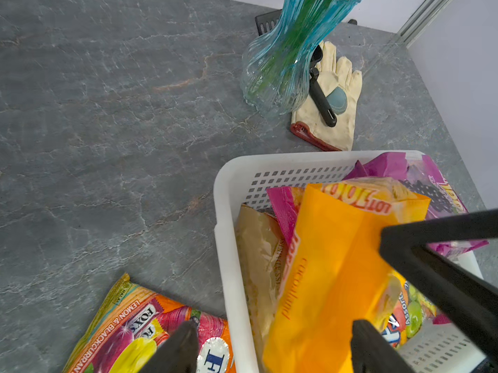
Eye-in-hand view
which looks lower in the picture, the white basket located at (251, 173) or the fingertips the fingertips
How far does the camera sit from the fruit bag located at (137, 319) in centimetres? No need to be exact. 23 cm
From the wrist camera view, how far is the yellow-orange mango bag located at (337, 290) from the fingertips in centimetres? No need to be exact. 5 cm
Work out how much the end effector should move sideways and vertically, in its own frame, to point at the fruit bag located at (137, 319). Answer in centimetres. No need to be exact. left: 13 cm, down: 11 cm
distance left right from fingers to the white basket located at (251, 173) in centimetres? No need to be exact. left: 2 cm
